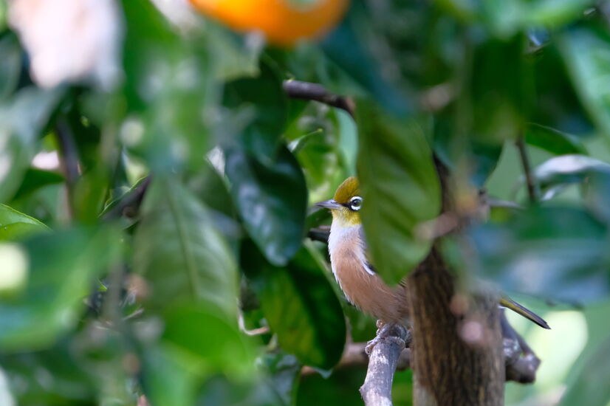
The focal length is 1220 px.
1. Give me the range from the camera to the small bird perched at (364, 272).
It's 22 inches away.
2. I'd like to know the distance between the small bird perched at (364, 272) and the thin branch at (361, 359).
Roughly 4 inches.
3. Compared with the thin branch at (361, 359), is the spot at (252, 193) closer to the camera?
yes
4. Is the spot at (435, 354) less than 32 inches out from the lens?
yes
